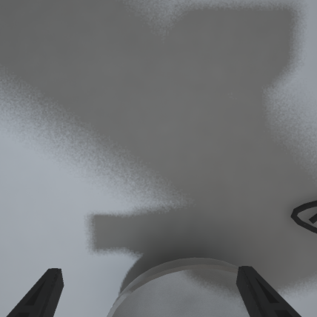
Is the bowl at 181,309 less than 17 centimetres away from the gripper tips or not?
Yes

